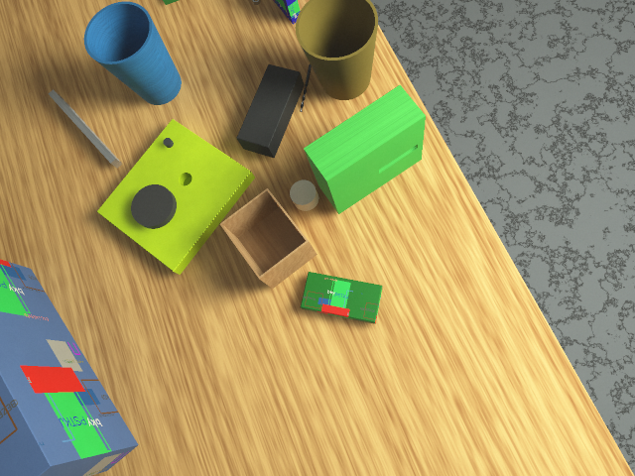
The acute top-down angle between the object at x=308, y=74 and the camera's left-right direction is 80 deg.
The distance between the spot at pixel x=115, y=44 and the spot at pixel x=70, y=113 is 10.8 centimetres.
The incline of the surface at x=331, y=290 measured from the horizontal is 0 deg.
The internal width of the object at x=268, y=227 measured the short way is 5.6 centimetres.
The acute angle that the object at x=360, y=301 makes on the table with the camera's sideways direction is 12 deg.
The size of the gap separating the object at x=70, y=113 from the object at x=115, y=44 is 7.0 centimetres.
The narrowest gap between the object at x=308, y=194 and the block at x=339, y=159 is 0.6 centimetres.
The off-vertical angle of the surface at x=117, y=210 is 90 deg.
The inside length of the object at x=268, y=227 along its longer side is 6.7 centimetres.
